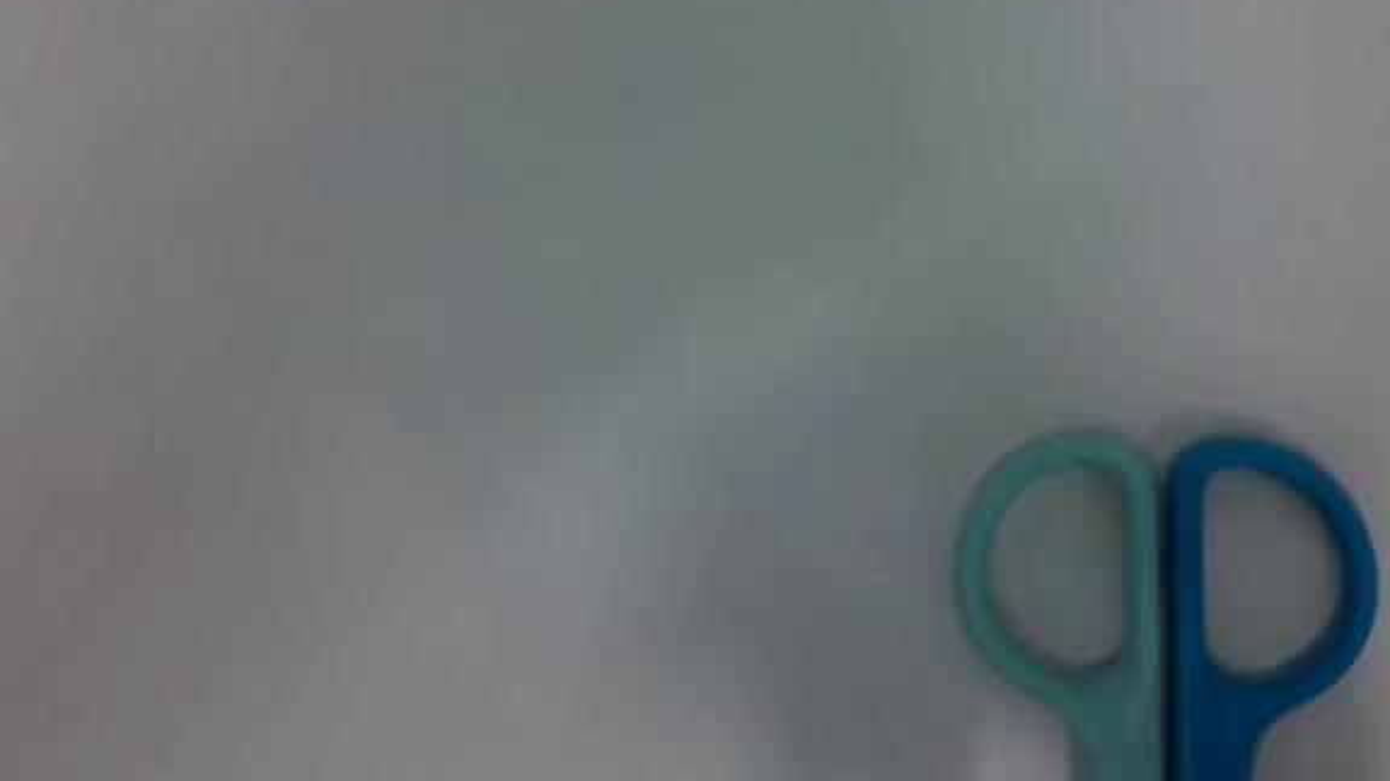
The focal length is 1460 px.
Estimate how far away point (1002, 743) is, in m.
0.191
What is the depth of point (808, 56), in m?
0.205
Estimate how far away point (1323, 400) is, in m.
0.192
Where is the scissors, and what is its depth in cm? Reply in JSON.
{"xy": [1151, 714], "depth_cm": 18.7}
